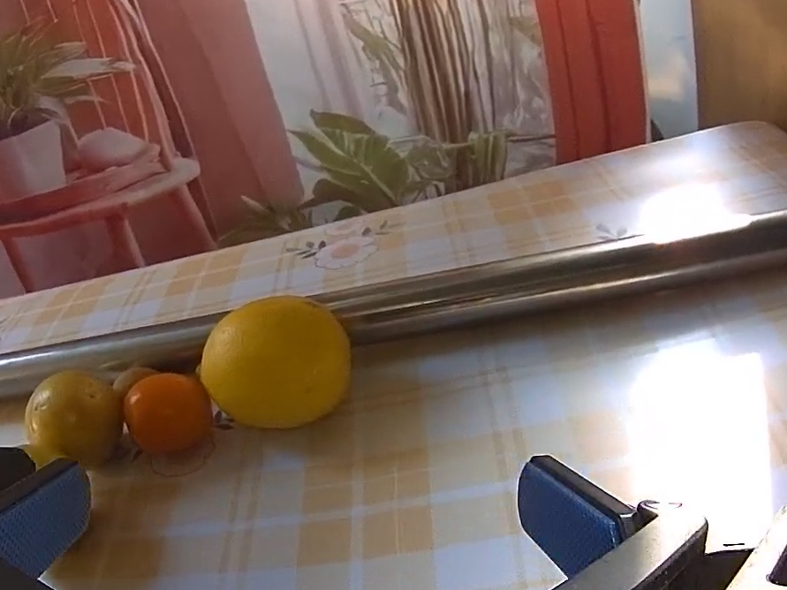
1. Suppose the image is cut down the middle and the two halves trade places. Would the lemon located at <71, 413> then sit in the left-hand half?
No.
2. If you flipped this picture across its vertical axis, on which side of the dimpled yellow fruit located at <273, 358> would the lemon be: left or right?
Right.
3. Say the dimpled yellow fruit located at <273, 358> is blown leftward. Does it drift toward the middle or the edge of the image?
The edge.
